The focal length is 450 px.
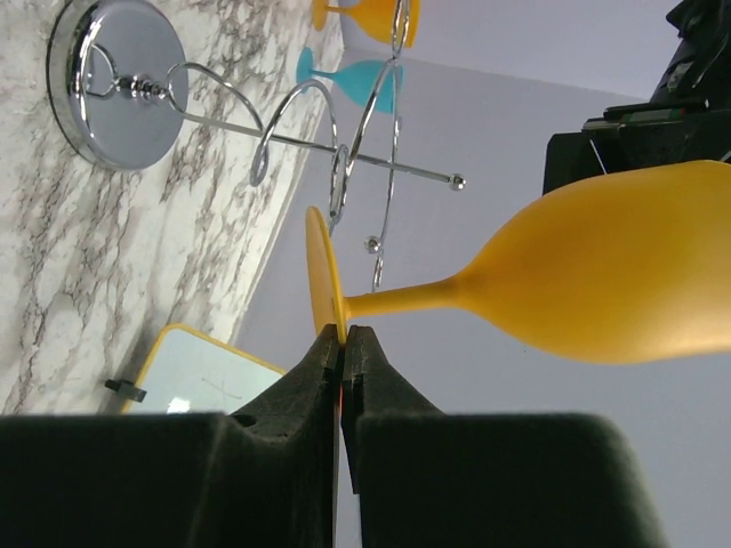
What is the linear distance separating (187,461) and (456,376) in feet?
2.542

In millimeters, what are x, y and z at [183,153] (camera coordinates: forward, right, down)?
(505, -208, -138)

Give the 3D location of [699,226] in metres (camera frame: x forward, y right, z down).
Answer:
(0.146, 0.109, -0.016)

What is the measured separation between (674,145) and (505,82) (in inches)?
31.87

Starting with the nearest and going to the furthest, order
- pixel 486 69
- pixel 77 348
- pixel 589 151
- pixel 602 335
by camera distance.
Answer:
pixel 602 335, pixel 589 151, pixel 77 348, pixel 486 69

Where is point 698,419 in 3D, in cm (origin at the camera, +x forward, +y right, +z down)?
(72.0, 53.6, 23.2)

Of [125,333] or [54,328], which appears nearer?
[54,328]

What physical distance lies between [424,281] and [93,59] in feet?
1.999

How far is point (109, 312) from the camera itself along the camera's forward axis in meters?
0.453

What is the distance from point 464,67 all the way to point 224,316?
0.720 m

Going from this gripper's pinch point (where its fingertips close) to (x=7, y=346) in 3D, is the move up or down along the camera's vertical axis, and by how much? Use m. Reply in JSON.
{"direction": "down", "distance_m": 0.037}

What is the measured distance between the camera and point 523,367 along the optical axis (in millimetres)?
769

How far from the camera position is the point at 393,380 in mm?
94

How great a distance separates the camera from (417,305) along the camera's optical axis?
167 millimetres

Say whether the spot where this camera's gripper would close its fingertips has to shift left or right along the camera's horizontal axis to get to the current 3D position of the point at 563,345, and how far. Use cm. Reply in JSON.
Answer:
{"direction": "right", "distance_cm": 7.8}

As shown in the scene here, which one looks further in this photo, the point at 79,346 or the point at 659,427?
the point at 659,427

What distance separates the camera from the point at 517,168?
88.8cm

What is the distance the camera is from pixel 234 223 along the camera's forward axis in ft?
2.208

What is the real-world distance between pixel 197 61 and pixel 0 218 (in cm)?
26.6

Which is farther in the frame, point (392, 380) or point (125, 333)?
point (125, 333)

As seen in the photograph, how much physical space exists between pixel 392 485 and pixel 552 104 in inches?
41.08

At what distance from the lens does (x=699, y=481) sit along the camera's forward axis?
69.4 centimetres

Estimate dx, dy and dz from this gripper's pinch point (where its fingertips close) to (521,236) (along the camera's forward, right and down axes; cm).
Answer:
(1.5, 6.3, -3.3)

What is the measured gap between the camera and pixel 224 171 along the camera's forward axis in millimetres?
603

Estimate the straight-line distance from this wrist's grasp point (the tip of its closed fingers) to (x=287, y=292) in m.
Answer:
0.704

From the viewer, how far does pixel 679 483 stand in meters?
0.695

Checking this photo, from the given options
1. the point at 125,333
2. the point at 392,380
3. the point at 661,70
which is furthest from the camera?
the point at 661,70
